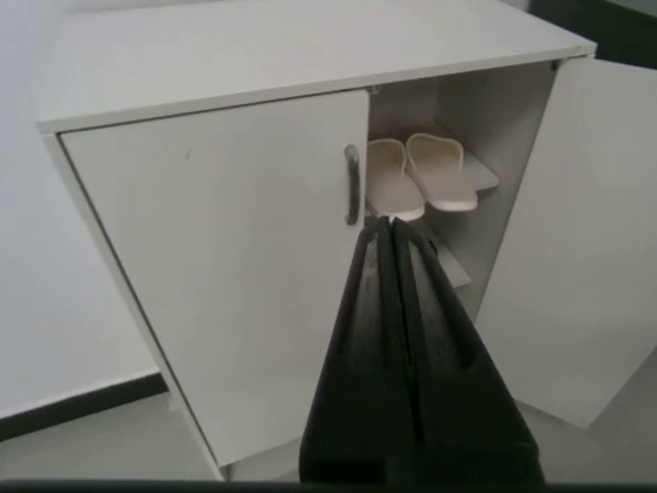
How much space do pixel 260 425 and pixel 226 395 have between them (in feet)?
0.364

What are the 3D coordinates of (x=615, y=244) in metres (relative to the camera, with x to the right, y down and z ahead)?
(0.338, -0.002, 0.507)

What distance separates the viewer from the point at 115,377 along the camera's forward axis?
0.869 metres

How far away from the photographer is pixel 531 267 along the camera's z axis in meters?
0.585

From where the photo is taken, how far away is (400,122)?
0.708 m

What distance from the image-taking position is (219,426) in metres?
0.609

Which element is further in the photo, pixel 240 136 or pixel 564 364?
pixel 564 364

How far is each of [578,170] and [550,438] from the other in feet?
2.052

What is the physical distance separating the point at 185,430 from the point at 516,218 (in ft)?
2.342

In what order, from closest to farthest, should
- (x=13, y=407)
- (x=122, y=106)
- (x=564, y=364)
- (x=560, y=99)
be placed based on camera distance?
(x=122, y=106), (x=560, y=99), (x=564, y=364), (x=13, y=407)

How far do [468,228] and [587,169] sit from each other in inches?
9.08

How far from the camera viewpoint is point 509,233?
22.25 inches

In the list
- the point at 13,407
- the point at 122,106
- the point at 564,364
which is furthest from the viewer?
the point at 13,407

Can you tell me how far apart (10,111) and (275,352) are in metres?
0.412

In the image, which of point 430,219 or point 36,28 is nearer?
point 36,28

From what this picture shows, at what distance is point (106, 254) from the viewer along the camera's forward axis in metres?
0.374

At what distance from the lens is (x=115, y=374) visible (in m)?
0.864

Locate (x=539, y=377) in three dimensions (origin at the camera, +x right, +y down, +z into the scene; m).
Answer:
(0.343, 0.212, 0.704)

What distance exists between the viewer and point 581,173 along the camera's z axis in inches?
18.87

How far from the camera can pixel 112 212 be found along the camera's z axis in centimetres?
35.5

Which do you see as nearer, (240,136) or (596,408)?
(240,136)

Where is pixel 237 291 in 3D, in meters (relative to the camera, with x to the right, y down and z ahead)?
(-0.089, 0.044, 0.452)

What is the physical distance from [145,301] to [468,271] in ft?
1.618
